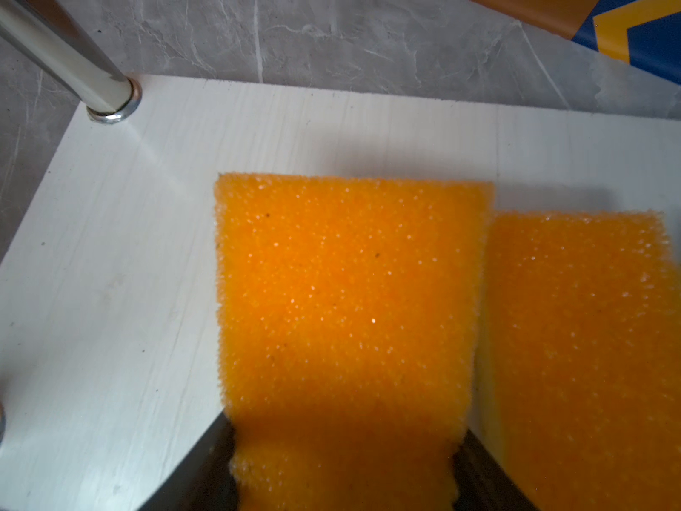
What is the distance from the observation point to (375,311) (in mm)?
63

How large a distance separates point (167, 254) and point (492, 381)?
14.8 centimetres

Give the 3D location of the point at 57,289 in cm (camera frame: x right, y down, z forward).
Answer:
(-13.3, 1.5, 13.6)

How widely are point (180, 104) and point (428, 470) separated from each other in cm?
19.4

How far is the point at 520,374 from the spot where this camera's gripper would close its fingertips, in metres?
0.06

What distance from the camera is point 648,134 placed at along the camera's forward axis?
5.61 inches

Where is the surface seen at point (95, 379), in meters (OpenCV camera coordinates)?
(-0.105, 0.049, 0.125)

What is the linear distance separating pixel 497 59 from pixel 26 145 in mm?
408

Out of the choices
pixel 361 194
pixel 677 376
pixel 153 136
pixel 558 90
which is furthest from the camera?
pixel 558 90

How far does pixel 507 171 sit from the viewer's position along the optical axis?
141 mm

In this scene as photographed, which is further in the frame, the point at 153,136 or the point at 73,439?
the point at 153,136

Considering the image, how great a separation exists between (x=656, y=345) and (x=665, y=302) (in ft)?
0.05

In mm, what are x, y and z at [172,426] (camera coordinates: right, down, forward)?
(-68, 64, 118)

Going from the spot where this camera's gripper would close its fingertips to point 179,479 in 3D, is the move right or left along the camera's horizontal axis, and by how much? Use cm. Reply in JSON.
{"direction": "left", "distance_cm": 3.8}

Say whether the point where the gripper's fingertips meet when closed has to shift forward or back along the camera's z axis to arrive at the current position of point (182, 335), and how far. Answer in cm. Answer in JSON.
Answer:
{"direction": "forward", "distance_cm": 3.2}

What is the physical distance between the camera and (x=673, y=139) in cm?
14.1

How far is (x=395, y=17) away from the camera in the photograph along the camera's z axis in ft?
0.86

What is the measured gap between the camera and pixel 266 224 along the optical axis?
0.06m

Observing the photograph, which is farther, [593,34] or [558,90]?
[593,34]

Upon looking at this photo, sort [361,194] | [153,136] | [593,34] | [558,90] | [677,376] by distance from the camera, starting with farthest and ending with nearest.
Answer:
[593,34]
[558,90]
[153,136]
[677,376]
[361,194]

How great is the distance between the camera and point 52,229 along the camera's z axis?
14.5 centimetres

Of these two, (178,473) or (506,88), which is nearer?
(178,473)

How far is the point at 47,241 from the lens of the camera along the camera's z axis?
14.4 centimetres

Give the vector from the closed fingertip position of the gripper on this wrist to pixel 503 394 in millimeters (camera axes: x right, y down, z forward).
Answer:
(54, -5, 3)

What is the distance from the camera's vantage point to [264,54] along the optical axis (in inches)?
10.08

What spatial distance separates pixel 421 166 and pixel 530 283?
0.233 feet

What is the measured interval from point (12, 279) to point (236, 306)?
15.2 centimetres
